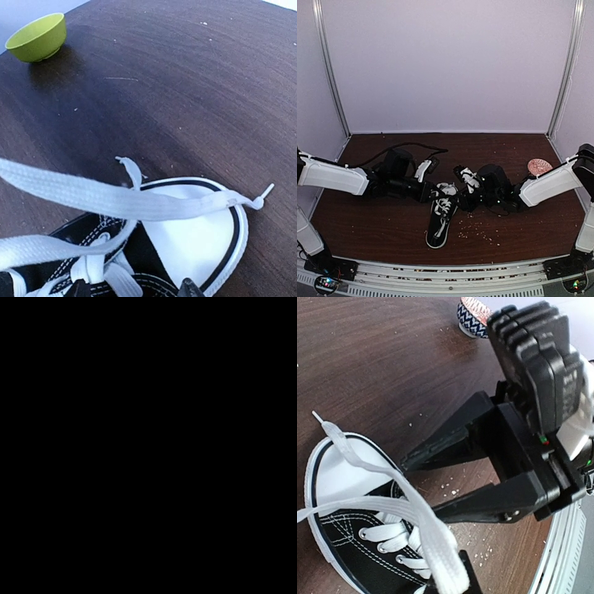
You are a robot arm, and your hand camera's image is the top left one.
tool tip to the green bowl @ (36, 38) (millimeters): 346
